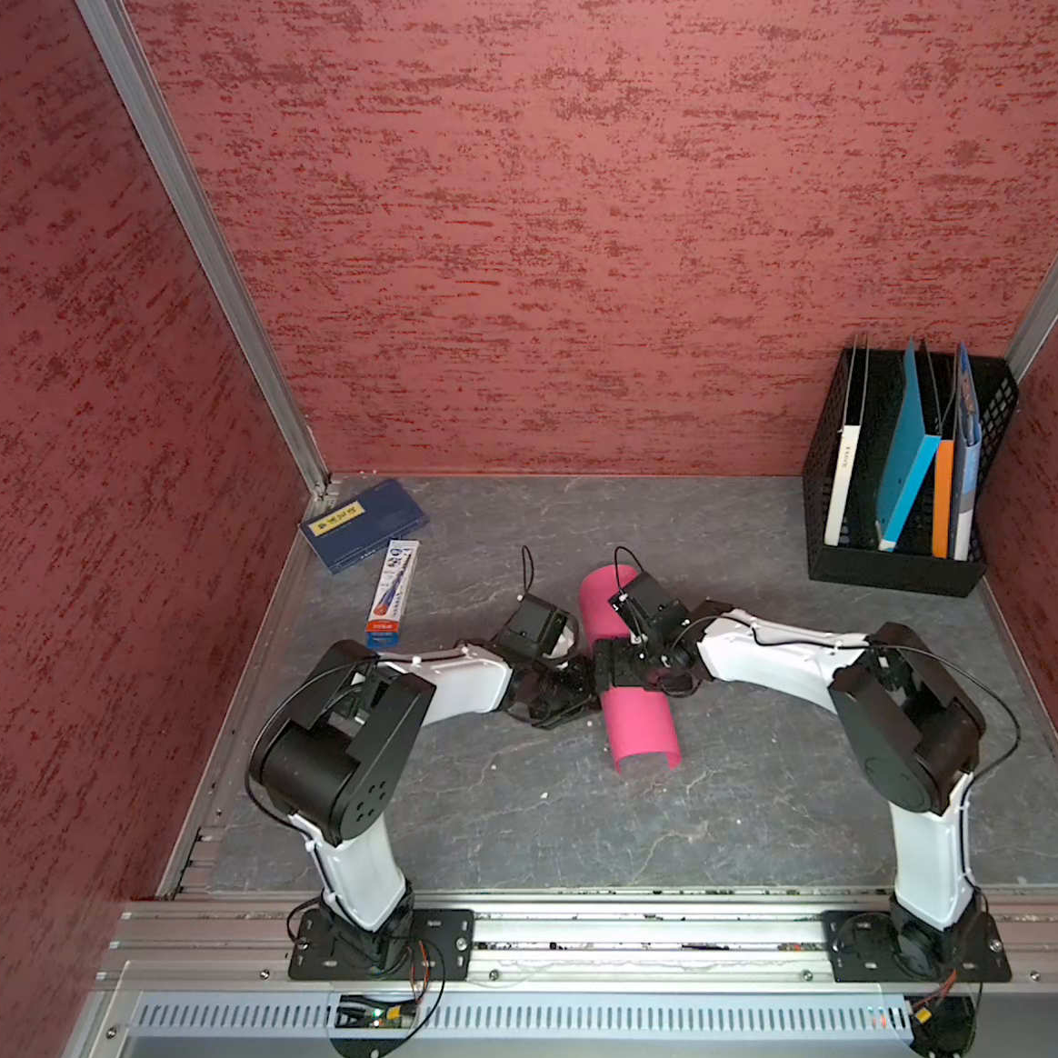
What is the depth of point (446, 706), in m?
0.60
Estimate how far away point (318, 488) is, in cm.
125.4
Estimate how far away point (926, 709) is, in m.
0.54
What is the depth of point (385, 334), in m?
1.03
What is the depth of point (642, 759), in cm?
89.2
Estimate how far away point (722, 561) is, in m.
1.12
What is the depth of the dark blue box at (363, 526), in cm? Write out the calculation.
Opposite edges: (313, 551), (413, 501)
Actual size ≈ 18.7 cm
Apparent size = sqrt((413 - 313)^2 + (551 - 501)^2) = 112 px
Focal length ≈ 660 px
Distance from the camera = focal length * actual size / apparent size = 660 * 18.7 / 112 = 110.2 cm
